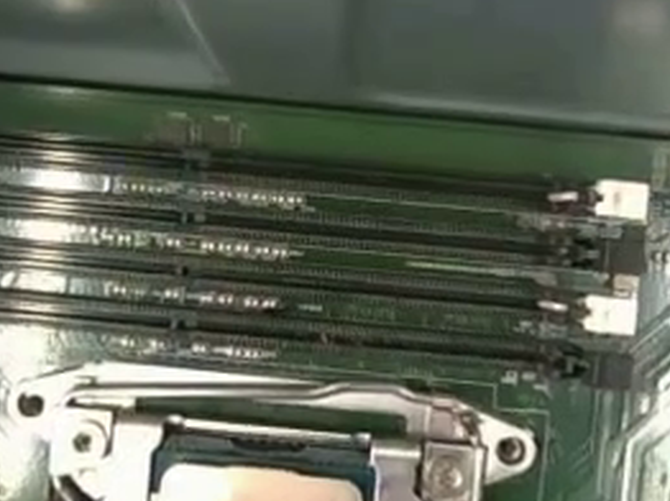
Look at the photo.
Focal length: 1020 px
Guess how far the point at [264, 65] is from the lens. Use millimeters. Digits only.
165
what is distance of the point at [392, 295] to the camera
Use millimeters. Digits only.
198
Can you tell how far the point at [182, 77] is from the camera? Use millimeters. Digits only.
187
